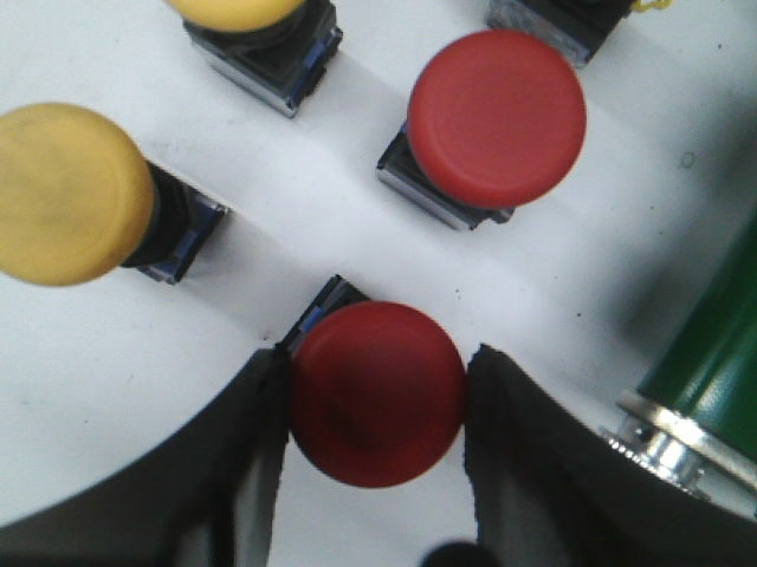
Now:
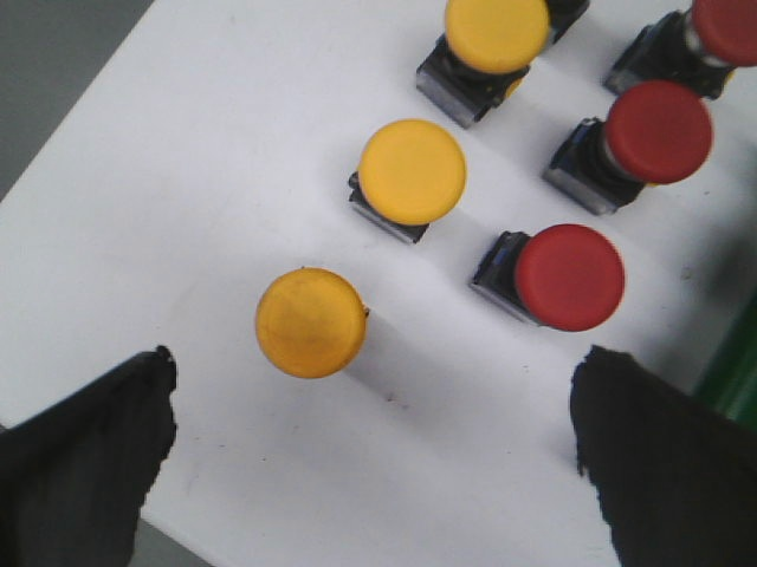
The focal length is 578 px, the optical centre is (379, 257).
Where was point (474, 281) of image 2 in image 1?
[380, 165]
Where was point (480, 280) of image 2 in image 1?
[387, 162]
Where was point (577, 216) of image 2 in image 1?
hidden
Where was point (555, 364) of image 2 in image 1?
[500, 288]
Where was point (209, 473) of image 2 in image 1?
[9, 440]
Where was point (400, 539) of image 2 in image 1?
[279, 530]
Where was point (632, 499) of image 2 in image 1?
on the gripper
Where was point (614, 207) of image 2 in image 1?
[587, 53]
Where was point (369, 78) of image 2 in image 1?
out of view
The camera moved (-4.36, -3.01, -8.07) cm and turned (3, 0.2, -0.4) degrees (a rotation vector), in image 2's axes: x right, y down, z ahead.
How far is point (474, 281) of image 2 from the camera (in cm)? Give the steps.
In image 1: (380, 165)
Lens distortion: small
Corrected for the turn = (380, 165) rotated by (-3, -0.2, 0.4) degrees = (379, 196)
Parallax in x = 379 − 474 = -95 px
Pixels from centre = 379 − 379 = 0 px
Depth = (focal length × move right − pixels from centre × move ahead) / parallax = (578 × (-4.36) − 0 × (-8.07)) / (-95) = (-2520.08 − 0) / (-95) = -2520.08 / (-95) = 26.5 cm
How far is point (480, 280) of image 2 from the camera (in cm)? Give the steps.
In image 1: (387, 162)
Lens distortion: small
Corrected for the turn = (387, 162) rotated by (-3, -0.2, 0.4) degrees = (385, 193)
Parallax in x = 385 − 480 = -95 px
Pixels from centre = 385 − 379 = 6 px
Depth = (focal length × move right − pixels from centre × move ahead) / parallax = (578 × (-4.36) − 6 × (-8.07)) / (-95) = (-2520.08 − (-48.42)) / (-95) = -2471.66 / (-95) = 26.0 cm
